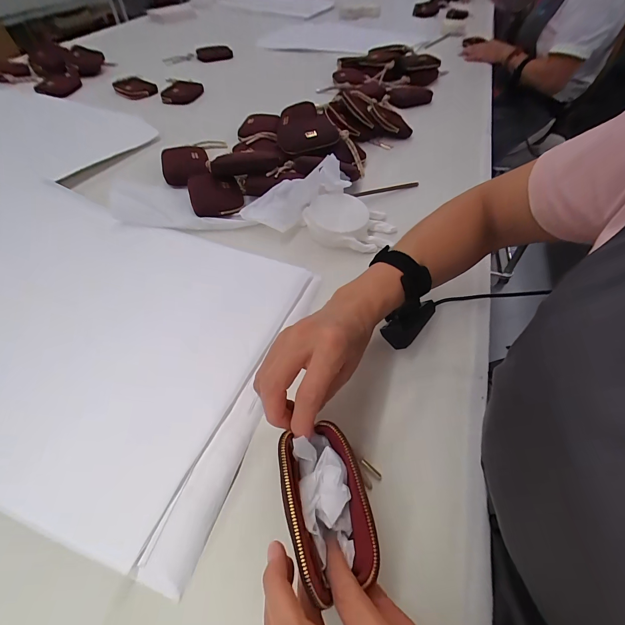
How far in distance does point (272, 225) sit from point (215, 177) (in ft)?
0.480

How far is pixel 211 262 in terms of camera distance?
1.585 feet

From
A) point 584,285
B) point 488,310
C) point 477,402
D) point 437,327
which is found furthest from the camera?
point 488,310

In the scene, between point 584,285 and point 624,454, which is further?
point 584,285

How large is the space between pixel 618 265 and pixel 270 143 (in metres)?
0.624

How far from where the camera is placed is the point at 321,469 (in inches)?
9.29

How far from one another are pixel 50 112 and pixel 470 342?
1.106 meters

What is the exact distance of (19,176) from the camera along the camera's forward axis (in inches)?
35.18

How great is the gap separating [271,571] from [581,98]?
1571mm

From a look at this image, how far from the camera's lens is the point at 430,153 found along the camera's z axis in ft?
2.501

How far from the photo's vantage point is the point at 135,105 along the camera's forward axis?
93.3cm

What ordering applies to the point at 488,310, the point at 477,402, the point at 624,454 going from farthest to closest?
the point at 488,310
the point at 477,402
the point at 624,454

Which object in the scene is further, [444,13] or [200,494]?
[444,13]

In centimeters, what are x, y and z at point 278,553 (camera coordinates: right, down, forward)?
(-2.2, 15.7, 20.5)

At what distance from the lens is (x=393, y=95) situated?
0.819 metres

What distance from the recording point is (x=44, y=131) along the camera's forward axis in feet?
2.709

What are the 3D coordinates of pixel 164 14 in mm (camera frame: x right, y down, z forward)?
(-867, -1738, 1840)

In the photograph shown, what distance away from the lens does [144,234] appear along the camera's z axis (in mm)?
486

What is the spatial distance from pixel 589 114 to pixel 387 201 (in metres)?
1.164

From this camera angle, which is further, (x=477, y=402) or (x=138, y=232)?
(x=138, y=232)

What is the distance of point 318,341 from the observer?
0.771 feet

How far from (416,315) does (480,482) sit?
17.3 cm

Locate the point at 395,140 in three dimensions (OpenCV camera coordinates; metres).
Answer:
(0.185, -0.383, 0.700)
